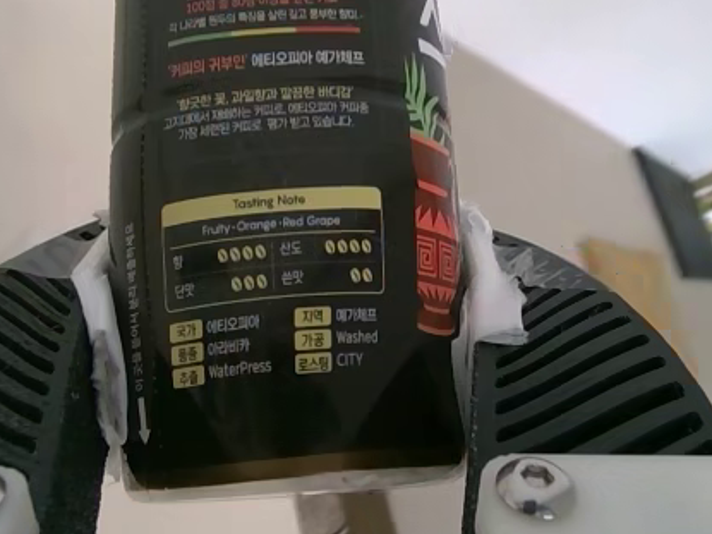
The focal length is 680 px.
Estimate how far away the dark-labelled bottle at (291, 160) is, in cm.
10.5
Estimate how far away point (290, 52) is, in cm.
10.1
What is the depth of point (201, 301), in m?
0.095
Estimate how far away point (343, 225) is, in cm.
9.7
